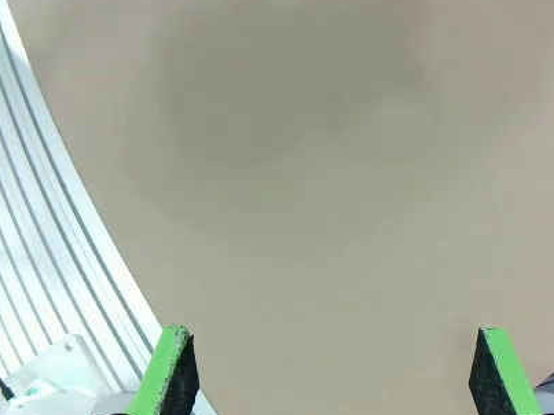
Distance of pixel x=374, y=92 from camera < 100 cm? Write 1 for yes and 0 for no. 1
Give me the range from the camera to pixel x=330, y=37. 45.6 cm
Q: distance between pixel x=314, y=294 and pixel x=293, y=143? 13.4 cm
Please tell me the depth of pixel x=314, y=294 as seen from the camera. 41.5 cm
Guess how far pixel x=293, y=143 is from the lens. 44.1 cm
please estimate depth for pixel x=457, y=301 39.9 cm
